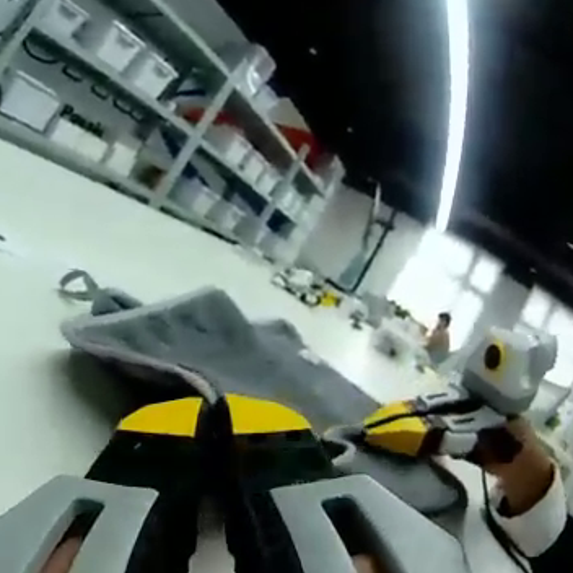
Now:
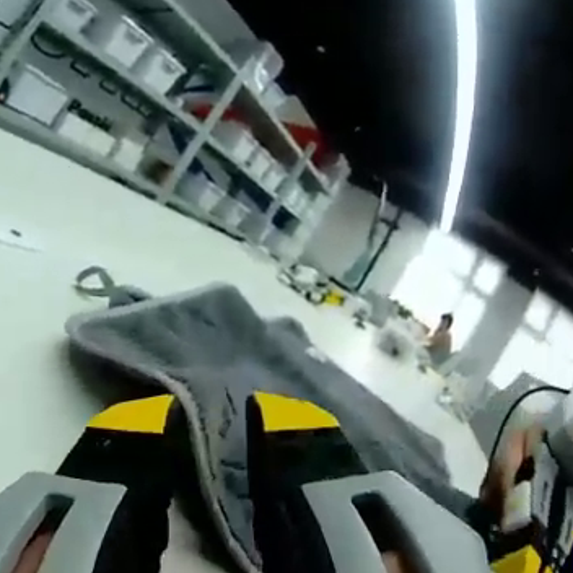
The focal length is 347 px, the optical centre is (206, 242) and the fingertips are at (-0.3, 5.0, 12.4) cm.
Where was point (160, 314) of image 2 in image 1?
[149, 323]
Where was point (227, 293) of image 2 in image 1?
[216, 298]
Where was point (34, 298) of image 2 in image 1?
[23, 305]
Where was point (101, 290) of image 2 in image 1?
[85, 293]
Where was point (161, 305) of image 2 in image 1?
[152, 312]
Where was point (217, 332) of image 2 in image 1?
[209, 337]
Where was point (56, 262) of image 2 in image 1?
[40, 268]
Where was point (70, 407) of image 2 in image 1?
[62, 418]
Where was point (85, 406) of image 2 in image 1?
[79, 416]
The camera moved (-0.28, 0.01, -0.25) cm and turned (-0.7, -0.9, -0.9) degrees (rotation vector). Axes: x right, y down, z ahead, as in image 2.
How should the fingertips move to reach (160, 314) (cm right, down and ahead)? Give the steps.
Match in image 1: (149, 323)
Lens distortion: small
Without the rotation = (149, 323) rotated by (0.7, 0.9, 0.9) degrees = (154, 317)
Shift in x = 154 - 160 = -6 px, too small to triangulate
Depth by eye: about 24.1 cm
Right of the camera: about -3.3 cm
Down from the camera: about 5.2 cm
Offset = (right, down, depth) - fingertips = (-3.3, 5.2, 24.1) - (-0.3, 5.0, 12.4) = (-3.0, 0.2, 11.7) cm
Would closing now pinch that exact spot? no
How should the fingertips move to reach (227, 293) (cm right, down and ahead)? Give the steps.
Match in image 1: (216, 298)
Lens distortion: small
Without the rotation = (216, 298) rotated by (0.7, 0.9, 0.9) degrees = (221, 294)
Shift in x = 221 - 227 = -6 px, too small to triangulate
Depth by eye: about 30.2 cm
Right of the camera = (x - centre x) * depth / focal length = (227 - 206) * 30.2 / 347 = 1.8 cm
Down from the camera = (y - centre y) * depth / focal length = (293 - 242) * 30.2 / 347 = 4.4 cm
Offset = (right, down, depth) - fingertips = (1.8, 4.4, 30.2) - (-0.3, 5.0, 12.4) = (2.1, -0.6, 17.8) cm
Would closing now pinch that exact spot? no
